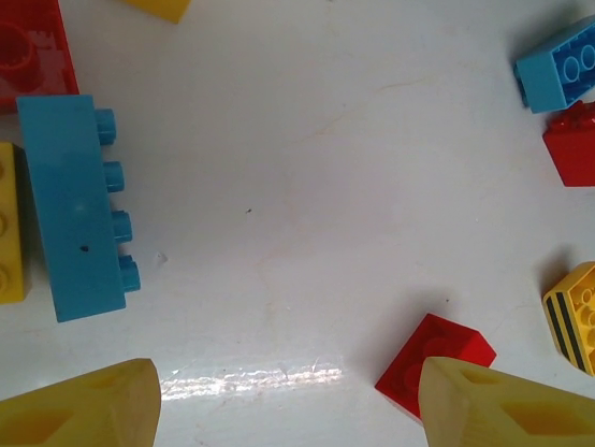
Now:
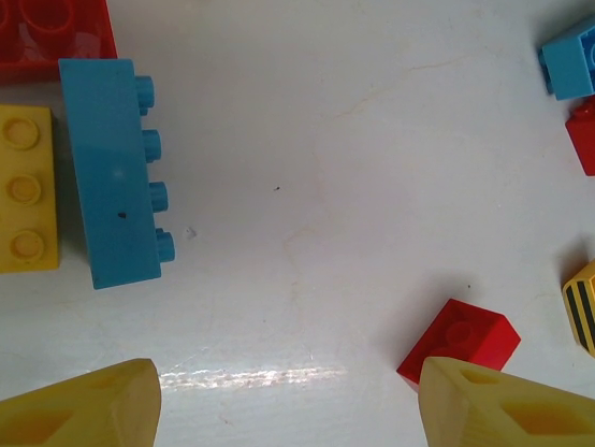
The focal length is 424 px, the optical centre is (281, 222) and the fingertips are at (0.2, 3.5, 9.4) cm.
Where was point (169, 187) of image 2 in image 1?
[133, 217]
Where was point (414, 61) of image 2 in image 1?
[386, 80]
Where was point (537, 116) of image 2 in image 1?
[513, 129]
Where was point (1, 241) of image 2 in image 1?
out of view
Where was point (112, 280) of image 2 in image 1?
[75, 313]
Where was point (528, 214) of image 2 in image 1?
[507, 227]
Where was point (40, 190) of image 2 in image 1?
[3, 224]
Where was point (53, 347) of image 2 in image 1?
[22, 376]
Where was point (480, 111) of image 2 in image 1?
[455, 126]
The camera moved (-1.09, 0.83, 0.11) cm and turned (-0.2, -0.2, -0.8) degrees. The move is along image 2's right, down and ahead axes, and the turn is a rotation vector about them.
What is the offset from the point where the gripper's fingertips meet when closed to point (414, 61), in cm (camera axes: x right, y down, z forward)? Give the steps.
Match in image 1: (386, 80)
Lens distortion: small
Without the rotation = (386, 80) rotated by (0.2, 0.2, 0.8) degrees = (390, 80)
Disparity in x = 390 - 414 = -24 px
Pixels from centre = 390 - 281 = 109 px
Depth = (focal length × move right - pixels from centre × move ahead) / disparity = (424 × (-1.09) - 109 × 0.11) / (-24) = (-462.16 - 11.99) / (-24) = -474.15 / (-24) = 19.8 cm
Right of the camera = (x - centre x) × depth / focal length = (414 - 281) × 19.8 / 424 = 6.2 cm
Down from the camera = (y - centre y) × depth / focal length = (61 - 222) × 19.8 / 424 = -7.5 cm
From the fingertips = (right, down, depth) - fingertips = (6.2, -7.5, 19.8) - (0.2, 3.5, 9.4) = (6.0, -11.0, 10.4) cm
Would closing now pinch that exact spot? no
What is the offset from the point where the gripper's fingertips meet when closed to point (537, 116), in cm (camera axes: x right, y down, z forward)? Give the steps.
Match in image 1: (513, 129)
Lens distortion: small
Without the rotation = (513, 129) rotated by (0.2, 0.2, 0.8) degrees = (516, 131)
Disparity in x = 516 - 537 = -21 px
Pixels from centre = 516 - 281 = 235 px
Depth = (focal length × move right - pixels from centre × move ahead) / disparity = (424 × (-1.09) - 235 × 0.11) / (-21) = (-462.16 - 25.85) / (-21) = -488.01 / (-21) = 23.2 cm
Right of the camera ≈ 14.2 cm
Down from the camera ≈ -5.9 cm
From the fingertips = (right, down, depth) - fingertips = (14.2, -5.9, 23.2) - (0.2, 3.5, 9.4) = (14.0, -9.4, 13.8) cm
Would closing now pinch that exact spot? no
